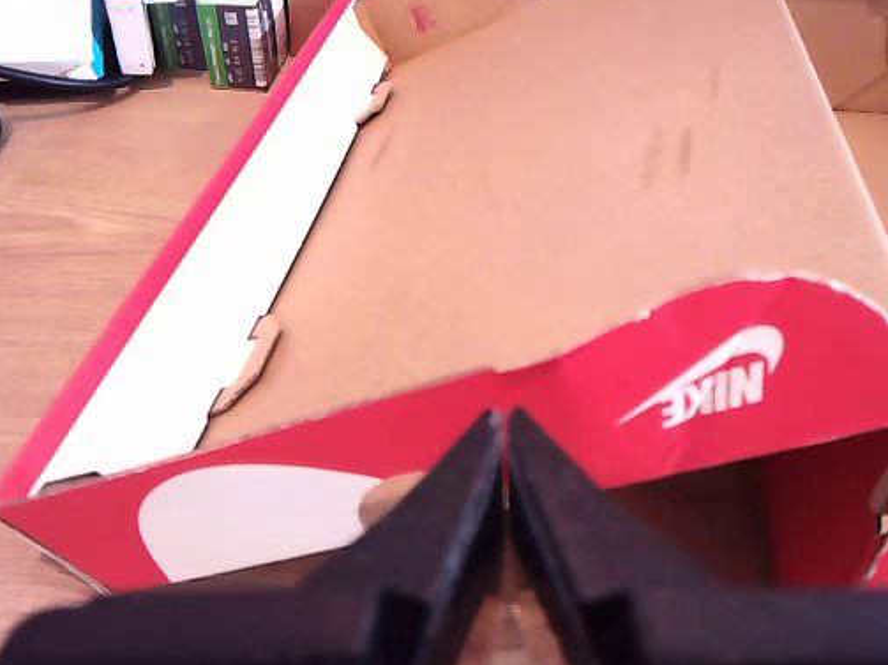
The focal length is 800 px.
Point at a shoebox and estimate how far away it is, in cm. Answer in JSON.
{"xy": [579, 203], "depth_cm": 24.1}
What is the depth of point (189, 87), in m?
0.440
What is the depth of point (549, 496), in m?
0.099
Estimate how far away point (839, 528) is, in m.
0.186
